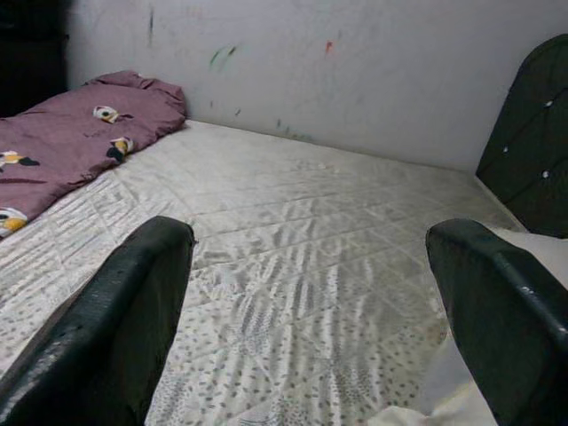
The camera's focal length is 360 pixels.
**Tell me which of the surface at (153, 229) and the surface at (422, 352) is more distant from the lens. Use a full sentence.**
Checking the surface at (153, 229) against the surface at (422, 352), the farther from the camera turns out to be the surface at (422, 352).

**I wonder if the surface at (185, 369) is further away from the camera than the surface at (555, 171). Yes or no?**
no

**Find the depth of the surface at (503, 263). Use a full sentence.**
In this image, the depth of the surface at (503, 263) is roughly 7 cm.

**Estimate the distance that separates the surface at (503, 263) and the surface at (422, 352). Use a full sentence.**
Between the surface at (503, 263) and the surface at (422, 352), the distance is 56 cm.

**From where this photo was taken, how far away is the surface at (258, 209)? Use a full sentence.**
The surface at (258, 209) is at a depth of 91 cm.

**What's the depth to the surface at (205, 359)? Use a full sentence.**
Seen from the camera, the surface at (205, 359) lies at a depth of 49 cm.

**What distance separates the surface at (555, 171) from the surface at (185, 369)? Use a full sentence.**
The actual distance between the surface at (555, 171) and the surface at (185, 369) is close to 103 cm.

